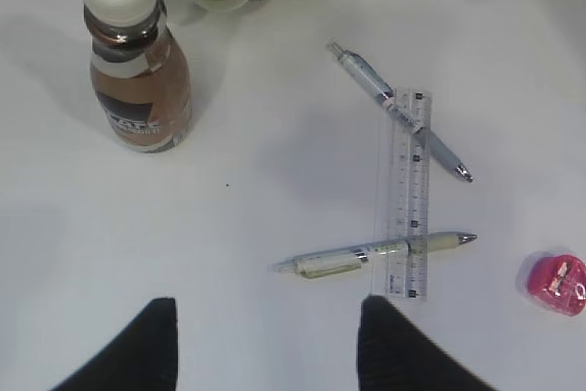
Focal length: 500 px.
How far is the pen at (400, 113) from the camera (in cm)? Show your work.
True size ≈ 14.9 cm
Edges: (333, 42), (465, 181)
Apparent size = √((465 − 333)² + (181 − 42)²) = 192 px
Depth = focal length × true size / apparent size = 500 × 14.9 / 192 = 38.8 cm
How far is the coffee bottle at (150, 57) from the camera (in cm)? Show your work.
True size ≈ 5.0 cm
Edges: (91, 65), (183, 54)
Apparent size = √((183 − 91)² + (65 − 54)²) = 93 px
Depth = focal length × true size / apparent size = 500 × 5.0 / 93 = 26.9 cm
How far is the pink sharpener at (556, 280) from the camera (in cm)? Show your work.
True size ≈ 3.8 cm
Edges: (556, 257), (556, 310)
Apparent size = 310 − 257 = 53 px
Depth = focal length × true size / apparent size = 500 × 3.8 / 53 = 35.8 cm
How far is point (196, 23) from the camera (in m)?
0.391
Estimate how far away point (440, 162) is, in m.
0.385
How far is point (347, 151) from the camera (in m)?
0.381
